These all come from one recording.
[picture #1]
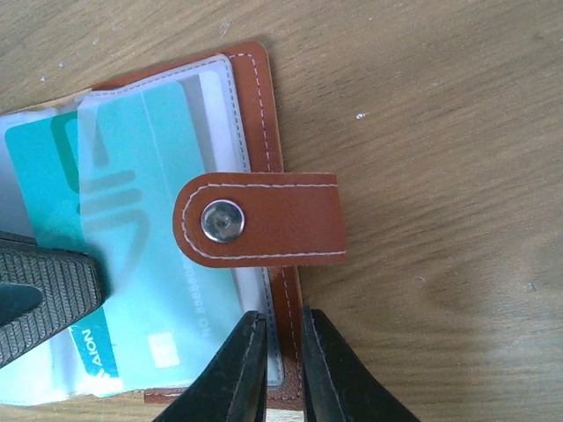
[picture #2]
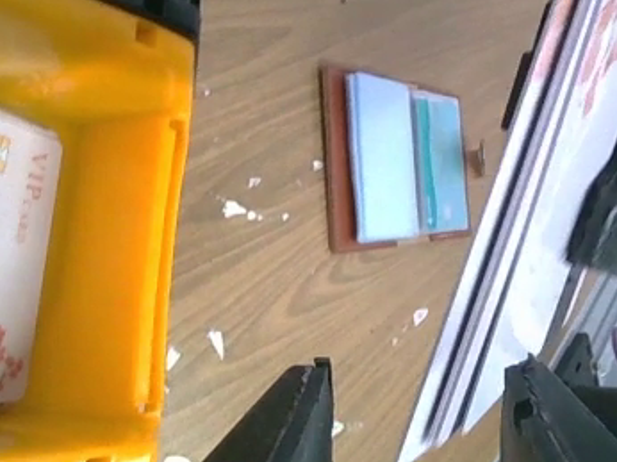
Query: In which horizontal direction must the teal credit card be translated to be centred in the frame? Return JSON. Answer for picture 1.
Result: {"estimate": "right"}
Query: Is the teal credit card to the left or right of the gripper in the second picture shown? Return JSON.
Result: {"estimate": "right"}
